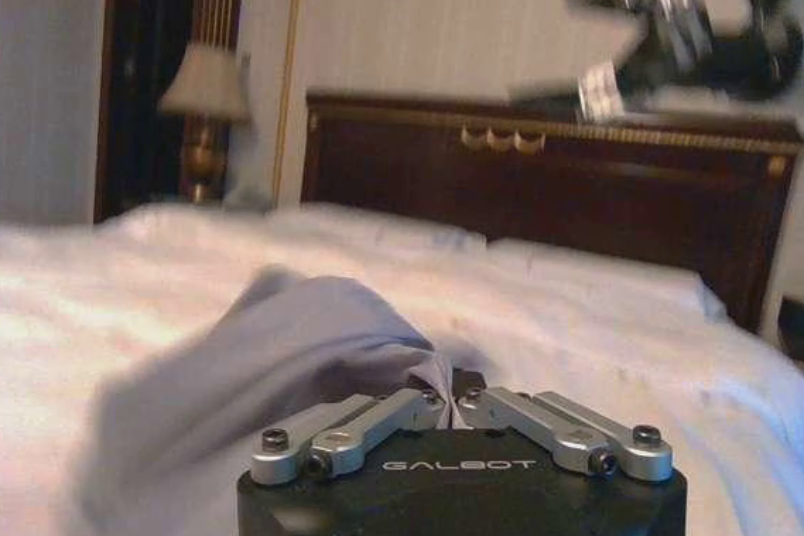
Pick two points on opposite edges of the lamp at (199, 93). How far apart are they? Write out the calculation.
Actual span ≈ 64.1 cm
Edge pixels: (188, 46), (221, 181)
Apparent span = sqrt((221 - 188)^2 + (181 - 46)^2) = 139 px
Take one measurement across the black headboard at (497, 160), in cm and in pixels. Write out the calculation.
Actual span ≈ 191.6 cm
Edge pixels: (309, 114), (780, 229)
Apparent span = sqrt((780 - 309)^2 + (229 - 114)^2) = 485 px
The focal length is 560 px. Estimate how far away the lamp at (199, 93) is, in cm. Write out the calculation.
Distance = focal length * actual span / apparent span = 560 * 64.1 / 139 = 258.2 cm
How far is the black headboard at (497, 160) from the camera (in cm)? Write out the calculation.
Distance = focal length * actual span / apparent span = 560 * 191.6 / 485 = 221.2 cm
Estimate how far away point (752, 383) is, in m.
0.864
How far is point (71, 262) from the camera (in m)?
1.155
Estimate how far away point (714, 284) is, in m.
1.814
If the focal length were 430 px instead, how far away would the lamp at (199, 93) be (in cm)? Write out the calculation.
Distance = focal length * actual span / apparent span = 430 * 64.1 / 139 = 198.3 cm
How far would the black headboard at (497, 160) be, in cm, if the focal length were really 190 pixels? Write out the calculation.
Distance = focal length * actual span / apparent span = 190 * 191.6 / 485 = 75.1 cm
